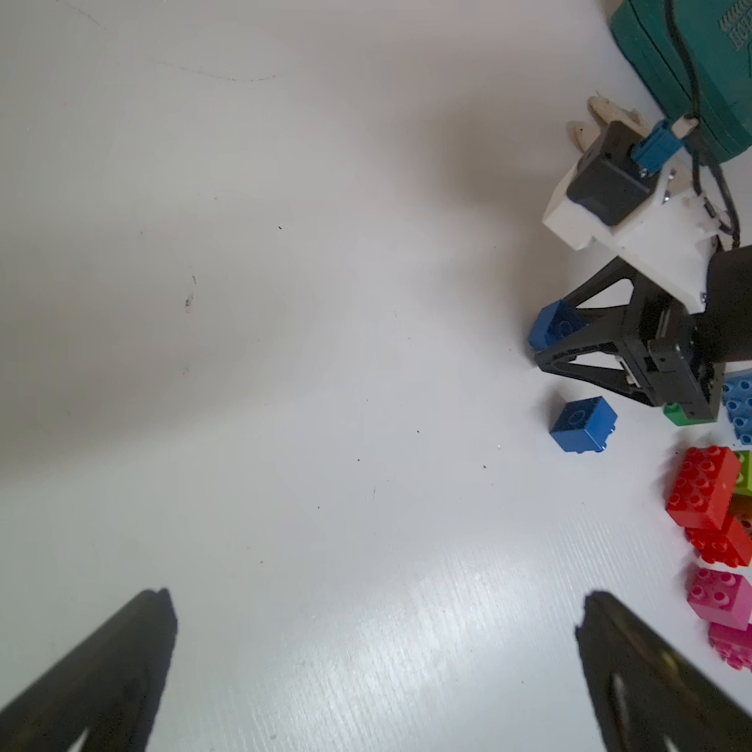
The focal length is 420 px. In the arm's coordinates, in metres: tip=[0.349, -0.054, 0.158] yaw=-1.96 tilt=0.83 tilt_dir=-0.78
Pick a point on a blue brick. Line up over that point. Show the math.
Blue brick: pixel (748, 398)
Going straight down, the gripper lands at: (272, 548)
Offset right in the image ~ 0.415 m
Offset up in the image ~ 0.105 m
Image right, in the arm's axes = (cos(yaw), sin(yaw)) = (cos(-1.96), sin(-1.96)) = (-0.379, -0.925)
Image up, in the arm's axes = (-sin(yaw), cos(yaw)) = (0.925, -0.379)
Move = offset right * image right + offset up * image up = 0.415 * (-0.379, -0.925) + 0.105 * (0.925, -0.379) = (-0.060, -0.424) m
New position = tip + move = (0.349, -0.054) + (-0.060, -0.424) = (0.289, -0.478) m
Distance to move = sqrt((-0.060)**2 + (-0.424)**2) = 0.428 m
Lined up before the move (within 0.02 m)? 0.428 >= 0.02, so no
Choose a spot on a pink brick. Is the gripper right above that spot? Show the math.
Pink brick: pixel (719, 596)
Going straight down, the gripper lands at: (272, 548)
Offset right in the image ~ 0.333 m
Offset up in the image ~ -0.044 m
Image right, in the arm's axes = (cos(yaw), sin(yaw)) = (cos(-1.96), sin(-1.96)) = (-0.379, -0.925)
Image up, in the arm's axes = (-sin(yaw), cos(yaw)) = (0.925, -0.379)
Move = offset right * image right + offset up * image up = 0.333 * (-0.379, -0.925) + (-0.044) * (0.925, -0.379) = (-0.167, -0.291) m
New position = tip + move = (0.349, -0.054) + (-0.167, -0.291) = (0.182, -0.345) m
Distance to move = sqrt((-0.167)**2 + (-0.291)**2) = 0.336 m
Lined up (within 0.02 m)? 0.336 >= 0.02, so no
